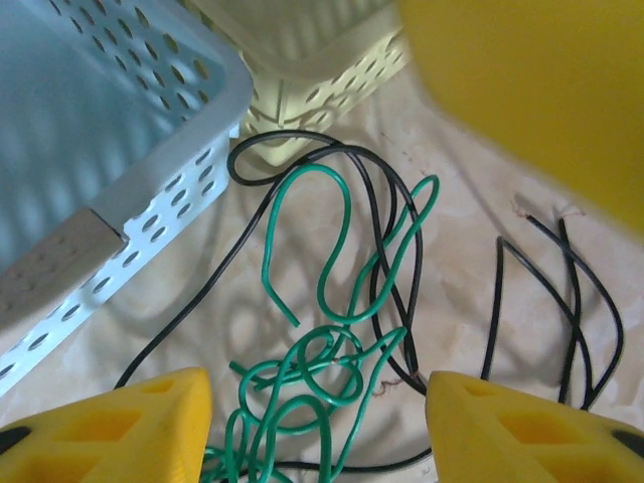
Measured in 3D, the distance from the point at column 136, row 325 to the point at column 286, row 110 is 4.5 inches.
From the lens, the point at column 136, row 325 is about 6.9 inches away.
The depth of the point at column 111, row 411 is 2.8 inches.
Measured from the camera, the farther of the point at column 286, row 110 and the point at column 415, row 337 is the point at column 415, row 337.
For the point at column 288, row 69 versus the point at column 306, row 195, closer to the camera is the point at column 288, row 69.
